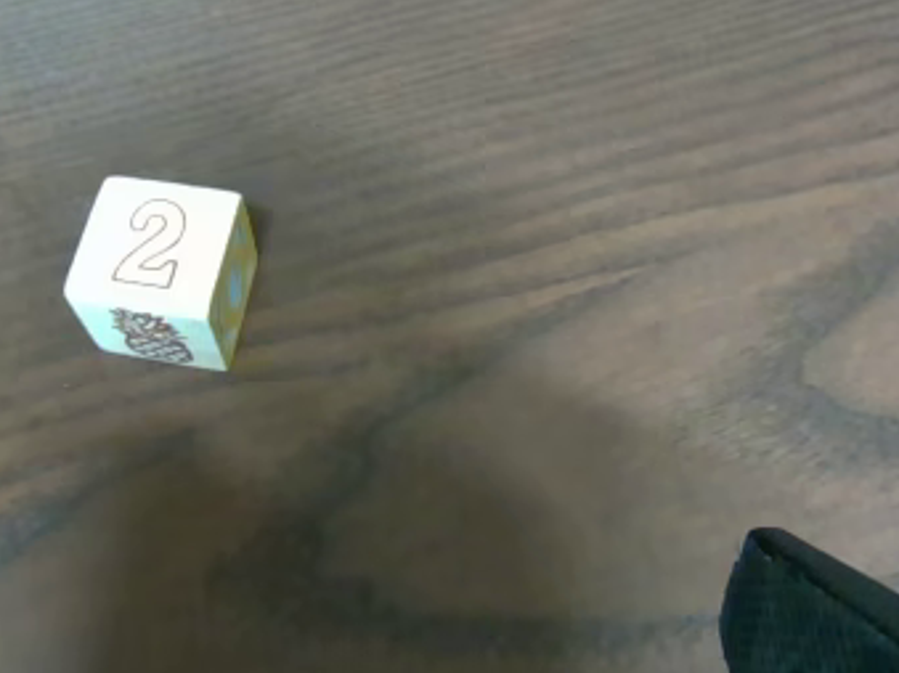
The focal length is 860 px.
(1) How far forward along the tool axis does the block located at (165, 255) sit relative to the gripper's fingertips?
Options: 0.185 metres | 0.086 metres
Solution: 0.086 metres
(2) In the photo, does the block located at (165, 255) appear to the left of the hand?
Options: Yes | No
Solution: Yes
